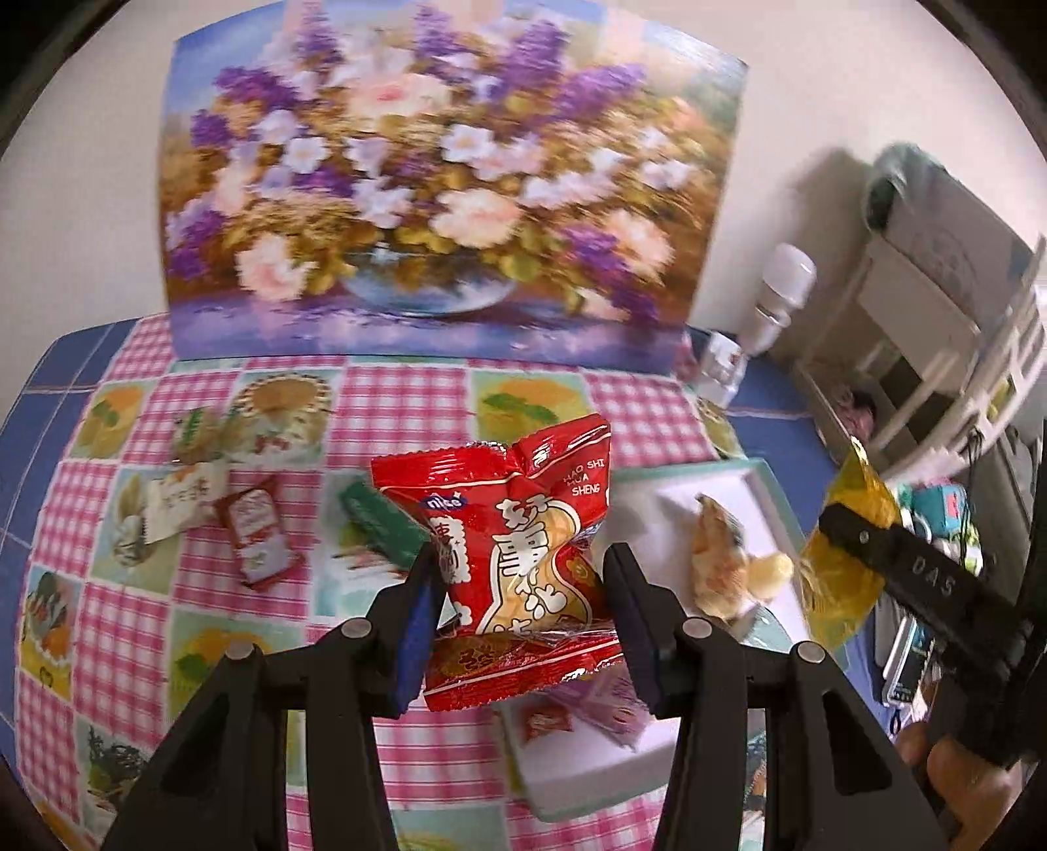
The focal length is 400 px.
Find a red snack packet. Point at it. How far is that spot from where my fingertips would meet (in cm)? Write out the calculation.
Where the fingertips would meet: pixel (520, 553), depth ≈ 13.1 cm
Red snack packet: pixel (524, 563), depth ≈ 10.2 cm
Ahead = object depth - fingertip depth = 10.2 - 13.1 = -2.9 cm
Right of the fingertips ≈ 0.1 cm
Down from the fingertips ≈ -0.5 cm
Distance = √(ahead² + right² + down²) = √((-2.9)² + 0.1² + (-0.5)²) = 2.9 cm
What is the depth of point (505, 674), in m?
0.104
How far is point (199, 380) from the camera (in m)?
0.322
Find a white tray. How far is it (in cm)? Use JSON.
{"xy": [773, 488], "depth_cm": 33.7}
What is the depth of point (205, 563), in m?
0.226
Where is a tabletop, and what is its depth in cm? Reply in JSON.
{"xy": [406, 399], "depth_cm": 35.5}
